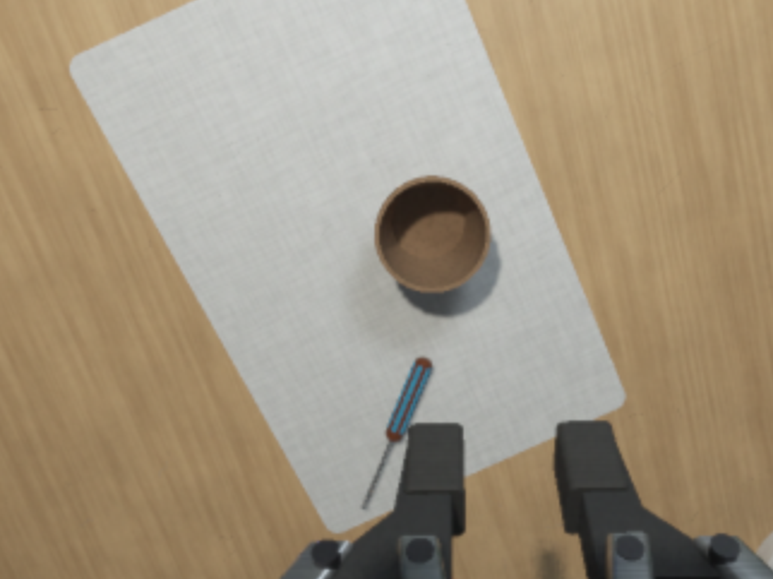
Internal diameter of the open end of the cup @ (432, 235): 2.7 inches
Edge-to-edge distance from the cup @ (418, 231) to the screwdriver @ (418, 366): 2.8 inches
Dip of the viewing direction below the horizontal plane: 76°
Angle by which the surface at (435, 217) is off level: 0°
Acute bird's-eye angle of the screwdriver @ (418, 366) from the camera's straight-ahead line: 20°
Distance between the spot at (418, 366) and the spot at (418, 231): 4.0 inches
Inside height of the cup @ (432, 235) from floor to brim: 2.3 inches
